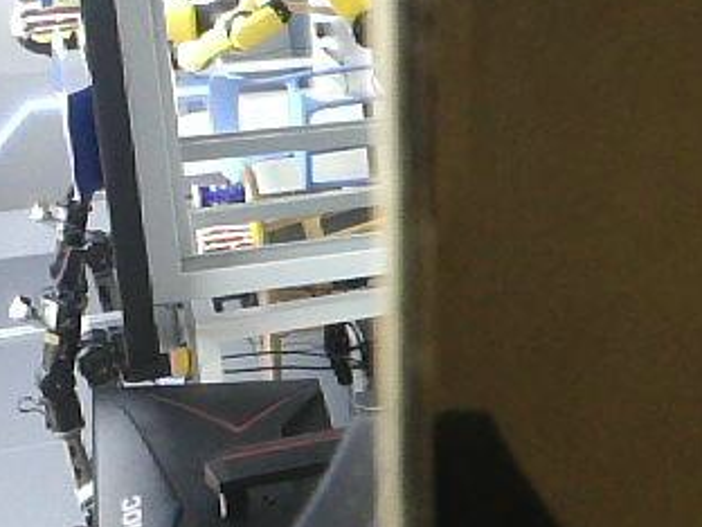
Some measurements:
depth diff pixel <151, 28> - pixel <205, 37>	-180 cm
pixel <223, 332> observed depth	214 cm
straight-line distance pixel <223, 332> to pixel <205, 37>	160 cm
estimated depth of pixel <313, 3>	337 cm
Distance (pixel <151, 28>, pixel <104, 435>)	64 cm
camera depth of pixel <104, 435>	180 cm
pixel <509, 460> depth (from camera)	10 cm
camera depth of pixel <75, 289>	209 cm
